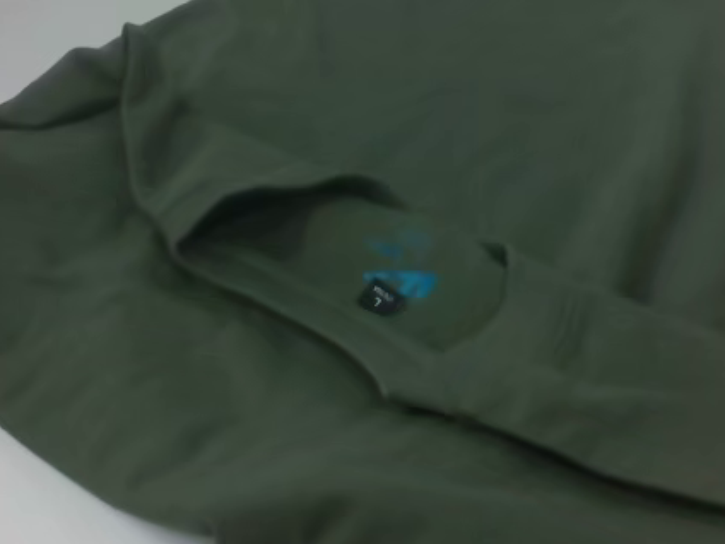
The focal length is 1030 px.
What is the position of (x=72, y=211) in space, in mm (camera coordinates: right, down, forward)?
(-136, -29, 486)

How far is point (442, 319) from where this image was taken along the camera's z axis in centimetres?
39.4

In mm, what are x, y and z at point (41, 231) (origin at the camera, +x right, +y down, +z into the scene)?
(-148, -19, 478)

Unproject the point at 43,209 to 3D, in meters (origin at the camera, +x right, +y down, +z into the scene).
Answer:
(-0.150, -0.029, 0.487)

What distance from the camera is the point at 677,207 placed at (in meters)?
0.427

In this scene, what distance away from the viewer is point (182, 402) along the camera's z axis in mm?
382

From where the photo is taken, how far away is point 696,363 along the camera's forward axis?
1.173ft

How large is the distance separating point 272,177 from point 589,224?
0.142 m

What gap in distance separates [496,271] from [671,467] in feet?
0.369

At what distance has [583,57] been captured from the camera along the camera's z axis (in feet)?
1.750

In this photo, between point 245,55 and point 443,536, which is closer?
point 443,536

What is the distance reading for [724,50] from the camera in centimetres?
51.7

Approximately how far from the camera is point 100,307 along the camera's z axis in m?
0.434

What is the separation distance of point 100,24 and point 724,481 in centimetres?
49.7

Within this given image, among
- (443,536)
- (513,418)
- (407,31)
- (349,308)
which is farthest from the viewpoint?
(407,31)

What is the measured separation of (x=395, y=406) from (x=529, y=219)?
0.118 metres

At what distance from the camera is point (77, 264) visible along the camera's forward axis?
45.8cm

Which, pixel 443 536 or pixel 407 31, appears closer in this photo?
pixel 443 536

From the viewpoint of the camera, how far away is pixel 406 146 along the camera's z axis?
1.624 feet

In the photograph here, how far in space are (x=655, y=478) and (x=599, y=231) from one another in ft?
0.424

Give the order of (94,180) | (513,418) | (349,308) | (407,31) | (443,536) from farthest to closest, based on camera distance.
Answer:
(407,31)
(94,180)
(349,308)
(513,418)
(443,536)

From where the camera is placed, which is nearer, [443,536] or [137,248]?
[443,536]

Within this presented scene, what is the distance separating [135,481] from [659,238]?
221 millimetres
